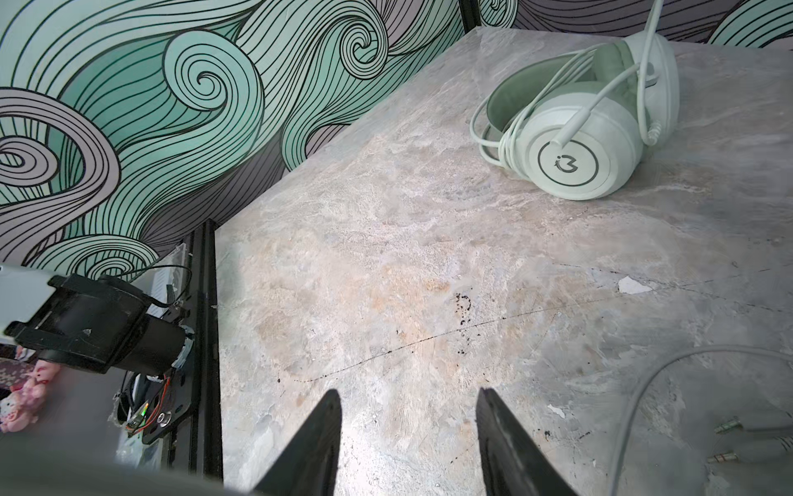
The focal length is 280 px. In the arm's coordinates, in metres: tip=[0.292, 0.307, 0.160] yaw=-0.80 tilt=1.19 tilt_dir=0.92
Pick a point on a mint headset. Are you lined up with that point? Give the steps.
Mint headset: pixel (571, 110)
Spot straight below the gripper: (480, 452)
Error right in the picture ~ 0.126 m
Error up in the picture ~ 0.198 m
Picture right, in the arm's axes = (cos(yaw), sin(yaw)) = (cos(-0.80), sin(-0.80)) = (0.697, -0.717)
Picture up, in the arm's axes = (-sin(yaw), cos(yaw)) = (0.717, 0.697)
Move = error right * picture right + error up * picture up = 0.126 * (0.697, -0.717) + 0.198 * (0.717, 0.697) = (0.230, 0.048) m
New position = tip + move = (0.292, 0.307) + (0.230, 0.048) = (0.522, 0.355) m
Distance to move = sqrt(0.230**2 + 0.048**2) = 0.235 m
Lined up (within 0.02 m)? 0.235 >= 0.02, so no
